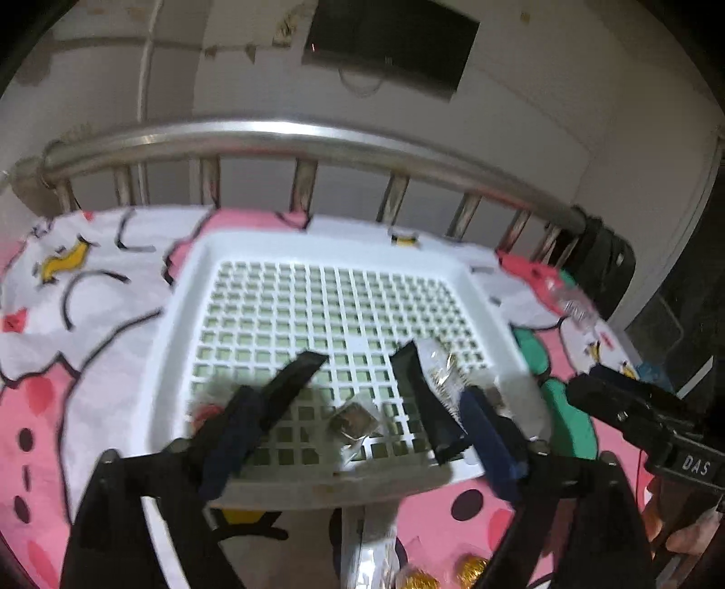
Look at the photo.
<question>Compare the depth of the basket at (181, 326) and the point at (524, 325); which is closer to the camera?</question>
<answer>The basket at (181, 326)</answer>
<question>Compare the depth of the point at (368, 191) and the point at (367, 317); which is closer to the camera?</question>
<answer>The point at (367, 317)</answer>
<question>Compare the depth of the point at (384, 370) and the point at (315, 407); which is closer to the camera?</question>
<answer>The point at (315, 407)</answer>
